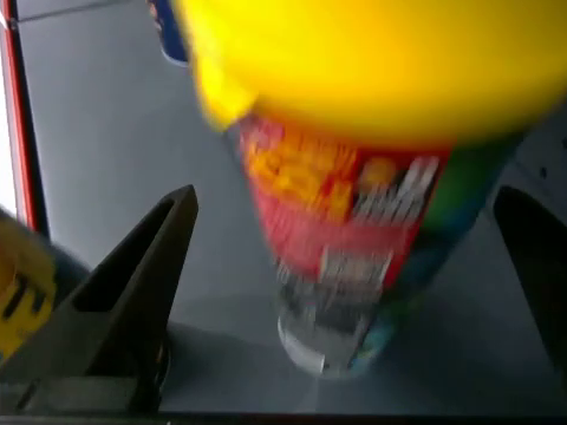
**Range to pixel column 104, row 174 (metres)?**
0.298 m, roughly.

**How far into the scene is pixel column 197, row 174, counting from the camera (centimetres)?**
It's roughly 29.3 cm from the lens.

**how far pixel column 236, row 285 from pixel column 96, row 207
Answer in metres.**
That's roughly 0.120 m.

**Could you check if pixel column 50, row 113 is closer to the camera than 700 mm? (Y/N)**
Y

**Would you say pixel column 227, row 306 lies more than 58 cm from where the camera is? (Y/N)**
N

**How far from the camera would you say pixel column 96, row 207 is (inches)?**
About 11.1 in from the camera.

